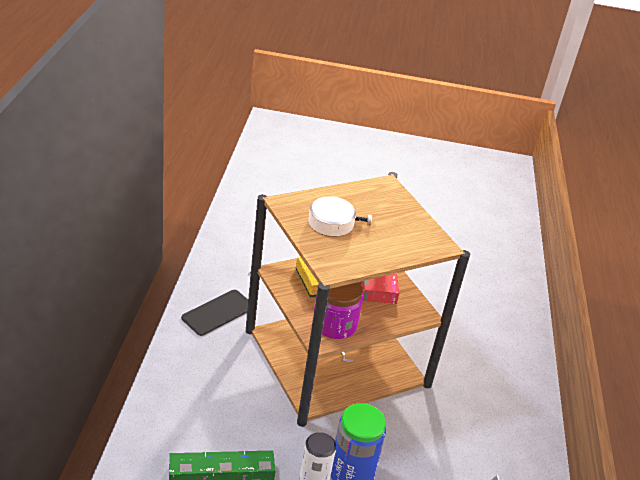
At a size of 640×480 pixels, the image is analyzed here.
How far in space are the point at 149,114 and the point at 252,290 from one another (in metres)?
0.983

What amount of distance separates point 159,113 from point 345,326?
1.330 metres

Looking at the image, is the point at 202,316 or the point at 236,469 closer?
the point at 236,469

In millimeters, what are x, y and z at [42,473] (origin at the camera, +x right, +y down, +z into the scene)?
(-700, 589, 2125)

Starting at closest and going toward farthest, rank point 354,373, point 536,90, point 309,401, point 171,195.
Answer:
point 309,401
point 354,373
point 171,195
point 536,90

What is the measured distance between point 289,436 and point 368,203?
0.472 m

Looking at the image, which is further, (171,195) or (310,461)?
(171,195)

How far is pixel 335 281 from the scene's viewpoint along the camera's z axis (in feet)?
4.715

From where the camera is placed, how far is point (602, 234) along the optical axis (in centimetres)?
350.7

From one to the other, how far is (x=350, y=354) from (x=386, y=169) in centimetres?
77.0

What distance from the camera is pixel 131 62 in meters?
2.243

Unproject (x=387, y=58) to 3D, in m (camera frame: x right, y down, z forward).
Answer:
(0.369, -0.991, 4.600)

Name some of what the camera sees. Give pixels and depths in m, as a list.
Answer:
- box [381,289]: 1.657 m

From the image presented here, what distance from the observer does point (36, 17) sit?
176.45 inches

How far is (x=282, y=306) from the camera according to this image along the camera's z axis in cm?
162.7

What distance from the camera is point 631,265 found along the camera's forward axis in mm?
3359

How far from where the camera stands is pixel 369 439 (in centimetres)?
144.0

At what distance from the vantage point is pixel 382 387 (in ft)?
5.659
